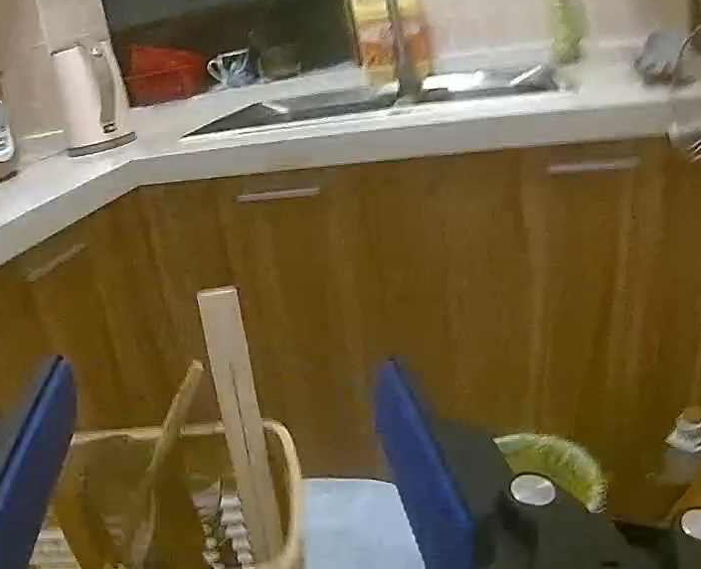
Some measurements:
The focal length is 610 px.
So how far is the surface at (320, 401) from the surface at (576, 473) (mm)? Tell me briefly.

About 500 mm, straight-line.

So how far is the surface at (14, 24) from the surface at (610, 388) (mm)? Tell me briefly.

About 1576 mm, straight-line.

So how far is the surface at (497, 476) from the surface at (620, 183) (mm)? Tell me briefly.

About 877 mm, straight-line.

Which is closer to the camera if you compare the surface at (320, 401) and the surface at (620, 183)? Tell me briefly.

The surface at (620, 183), it seems.

What distance is the surface at (231, 222) from the camera at (mm)? Tell me briefly.

Somewhere near 1028 mm.

i need the depth for the surface at (497, 476)
Use mm. Tell me briefly.

Approximately 88 mm.

How far into the scene is the surface at (610, 388), counting from the camera (mm)? Answer in a sentence.

The surface at (610, 388) sits about 1012 mm away.

